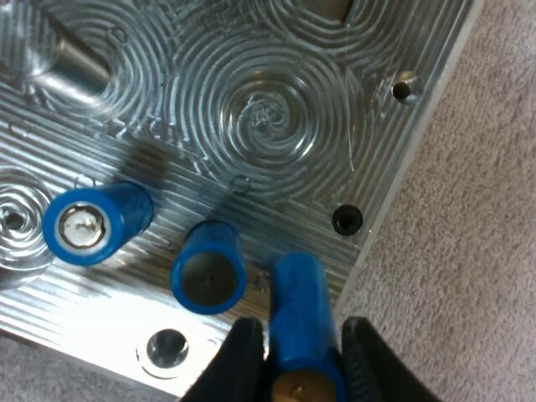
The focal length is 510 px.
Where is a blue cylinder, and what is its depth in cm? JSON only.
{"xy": [88, 222], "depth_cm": 11.8}
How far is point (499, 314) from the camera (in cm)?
23.5
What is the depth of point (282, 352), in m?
0.099
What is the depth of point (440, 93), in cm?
16.6
